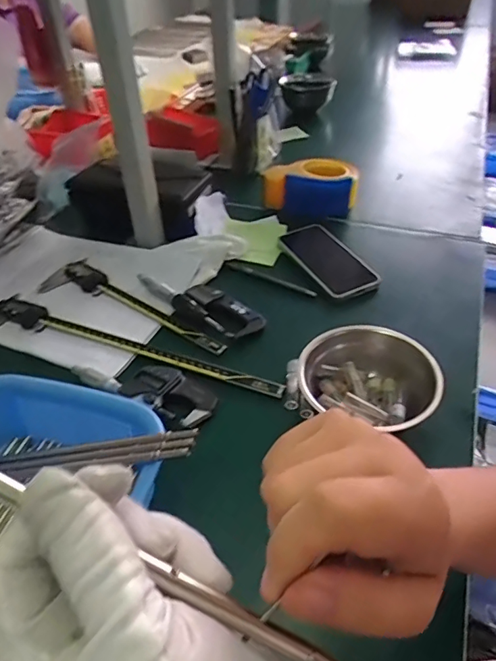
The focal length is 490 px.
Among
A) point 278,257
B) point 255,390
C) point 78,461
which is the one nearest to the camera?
point 78,461

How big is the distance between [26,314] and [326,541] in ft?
1.749

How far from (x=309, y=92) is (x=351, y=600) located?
0.964 meters

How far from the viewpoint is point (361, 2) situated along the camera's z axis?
1484 millimetres

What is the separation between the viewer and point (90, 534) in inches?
5.67

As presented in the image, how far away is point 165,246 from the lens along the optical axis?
66.1cm

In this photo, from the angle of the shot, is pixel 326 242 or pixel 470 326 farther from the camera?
pixel 326 242

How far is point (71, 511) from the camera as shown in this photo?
0.145 meters

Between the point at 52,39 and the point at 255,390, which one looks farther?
the point at 52,39

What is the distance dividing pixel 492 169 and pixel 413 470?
2.041 metres

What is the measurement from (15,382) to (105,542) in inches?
12.70

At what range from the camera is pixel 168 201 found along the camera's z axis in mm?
652

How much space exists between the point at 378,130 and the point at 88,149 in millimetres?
1734

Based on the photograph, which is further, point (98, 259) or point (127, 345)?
point (98, 259)

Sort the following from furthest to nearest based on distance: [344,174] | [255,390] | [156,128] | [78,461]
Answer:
[156,128]
[344,174]
[255,390]
[78,461]

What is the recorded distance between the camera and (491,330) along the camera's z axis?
146.4cm

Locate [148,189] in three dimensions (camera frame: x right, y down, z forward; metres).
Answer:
(-0.126, -0.178, 0.616)

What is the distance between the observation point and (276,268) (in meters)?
0.643

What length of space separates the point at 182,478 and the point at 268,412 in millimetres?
103

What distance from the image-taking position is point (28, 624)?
0.471ft

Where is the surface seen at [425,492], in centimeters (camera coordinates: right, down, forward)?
(6.0, 5.4, 16.4)

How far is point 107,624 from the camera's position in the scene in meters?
0.134

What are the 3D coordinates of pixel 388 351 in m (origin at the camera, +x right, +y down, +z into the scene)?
(0.140, 0.021, 0.486)
